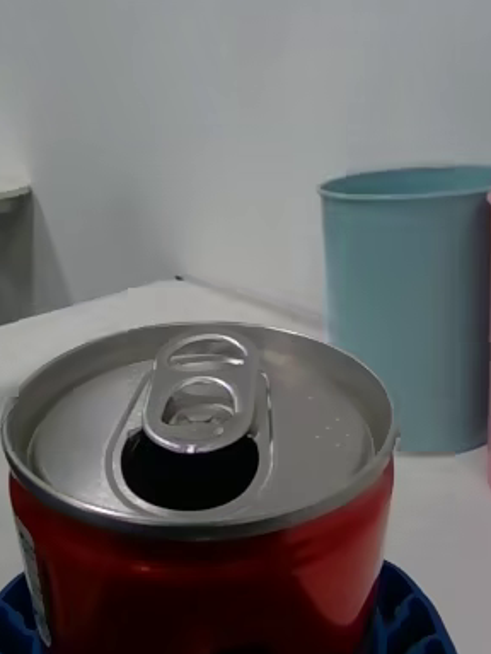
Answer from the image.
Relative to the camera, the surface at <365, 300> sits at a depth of 0.546 m.
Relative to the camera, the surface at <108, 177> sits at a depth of 1.316 m.
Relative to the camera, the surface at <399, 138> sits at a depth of 0.698 m.
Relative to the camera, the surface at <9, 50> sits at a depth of 1.580 m.
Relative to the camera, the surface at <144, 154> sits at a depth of 1.166 m.
